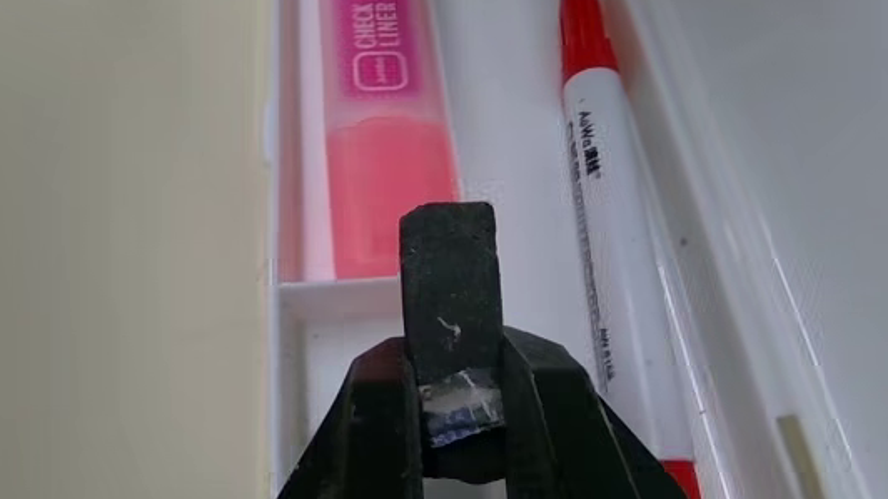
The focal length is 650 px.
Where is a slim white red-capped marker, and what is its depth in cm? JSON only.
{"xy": [636, 372], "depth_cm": 12.4}
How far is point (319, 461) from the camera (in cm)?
7.3
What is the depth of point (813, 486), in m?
0.117
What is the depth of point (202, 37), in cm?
17.1
